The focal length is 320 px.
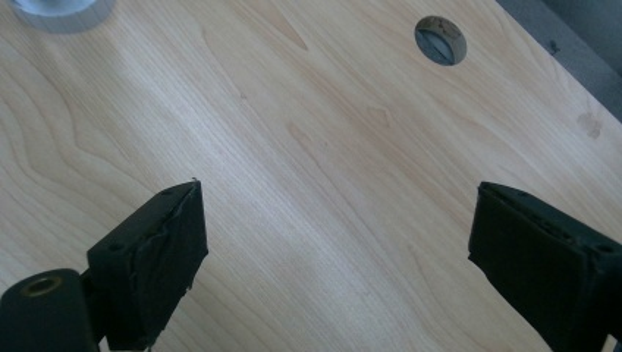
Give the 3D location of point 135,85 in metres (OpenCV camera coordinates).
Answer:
(-0.112, -0.057, 0.202)

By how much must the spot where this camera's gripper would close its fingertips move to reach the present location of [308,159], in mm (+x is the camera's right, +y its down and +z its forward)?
(-10, -18, 103)

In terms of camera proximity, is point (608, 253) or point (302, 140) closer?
point (608, 253)

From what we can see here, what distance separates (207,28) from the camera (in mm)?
225

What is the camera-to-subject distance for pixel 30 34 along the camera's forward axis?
19.6 cm

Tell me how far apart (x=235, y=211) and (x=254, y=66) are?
0.340 feet

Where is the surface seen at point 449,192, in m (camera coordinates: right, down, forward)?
(0.102, 0.013, 0.234)

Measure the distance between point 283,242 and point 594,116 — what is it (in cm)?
31.0

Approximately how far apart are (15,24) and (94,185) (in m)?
0.116

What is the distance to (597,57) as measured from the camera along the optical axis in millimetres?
1238

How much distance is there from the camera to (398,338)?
0.199m

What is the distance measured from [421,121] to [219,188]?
15.8 cm

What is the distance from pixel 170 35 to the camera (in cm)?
21.7

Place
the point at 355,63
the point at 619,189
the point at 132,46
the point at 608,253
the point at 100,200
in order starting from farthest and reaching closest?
the point at 619,189 > the point at 355,63 > the point at 132,46 > the point at 100,200 > the point at 608,253

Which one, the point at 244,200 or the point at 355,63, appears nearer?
the point at 244,200

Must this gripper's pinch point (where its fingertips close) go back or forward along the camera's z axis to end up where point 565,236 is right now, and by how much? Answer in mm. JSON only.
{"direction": "back", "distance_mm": 47}

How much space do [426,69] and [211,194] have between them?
0.194m

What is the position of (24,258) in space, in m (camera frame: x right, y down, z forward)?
(-0.149, 0.043, 0.165)

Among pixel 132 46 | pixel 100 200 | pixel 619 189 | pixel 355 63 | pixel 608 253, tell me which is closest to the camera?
pixel 608 253

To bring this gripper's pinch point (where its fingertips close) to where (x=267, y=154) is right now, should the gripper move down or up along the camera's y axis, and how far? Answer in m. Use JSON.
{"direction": "up", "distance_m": 0.020}

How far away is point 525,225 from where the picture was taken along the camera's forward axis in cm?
7.4

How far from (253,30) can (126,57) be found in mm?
87

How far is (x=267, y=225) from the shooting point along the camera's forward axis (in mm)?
198

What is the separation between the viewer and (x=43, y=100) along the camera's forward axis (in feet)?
0.616

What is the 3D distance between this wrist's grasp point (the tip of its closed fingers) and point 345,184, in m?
0.106

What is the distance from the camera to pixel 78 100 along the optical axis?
0.630ft

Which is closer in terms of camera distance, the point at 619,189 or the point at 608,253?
the point at 608,253
